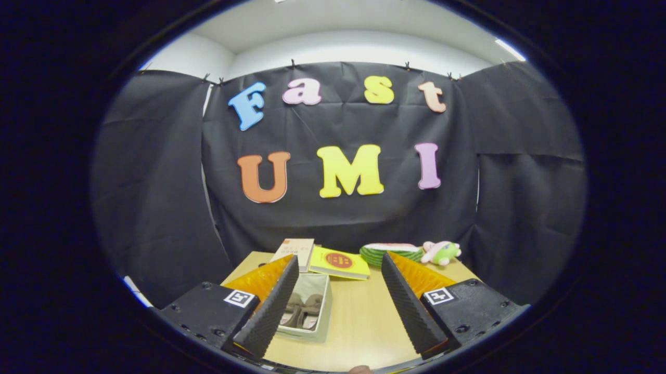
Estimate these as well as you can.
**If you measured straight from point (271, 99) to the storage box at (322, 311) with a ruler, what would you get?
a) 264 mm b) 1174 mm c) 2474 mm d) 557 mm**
b

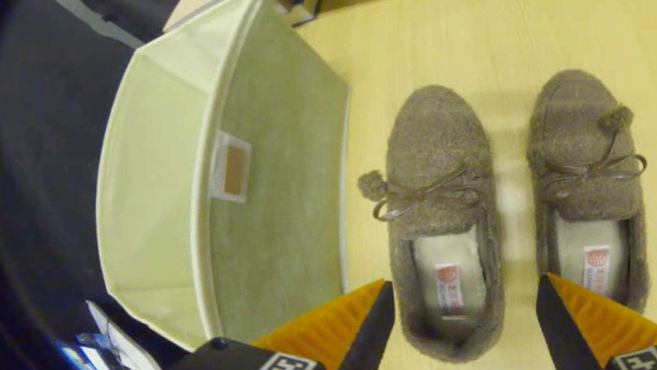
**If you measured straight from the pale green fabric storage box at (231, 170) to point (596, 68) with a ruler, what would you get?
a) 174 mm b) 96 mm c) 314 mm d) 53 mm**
c

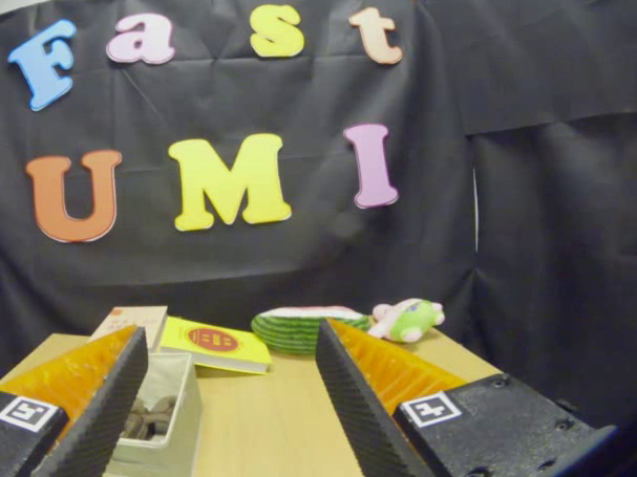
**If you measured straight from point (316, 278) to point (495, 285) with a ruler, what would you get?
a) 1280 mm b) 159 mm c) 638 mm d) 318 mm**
c

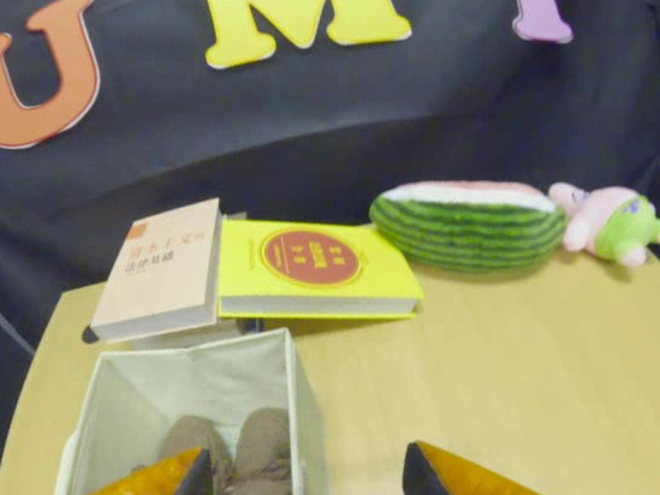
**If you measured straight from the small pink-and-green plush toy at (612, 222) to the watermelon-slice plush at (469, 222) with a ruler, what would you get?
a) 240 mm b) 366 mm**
a

